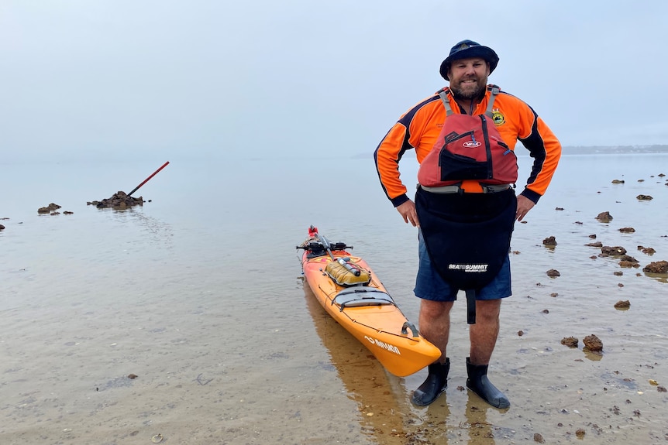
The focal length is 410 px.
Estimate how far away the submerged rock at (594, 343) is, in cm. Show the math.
Edges: (582, 343), (602, 343)
Real size ≈ 25.8 cm
Size in the image = 602 - 582 = 20 px
Distance from the camera = focal length * real size / size in the image = 410 * 25.8 / 20 = 528.9 cm
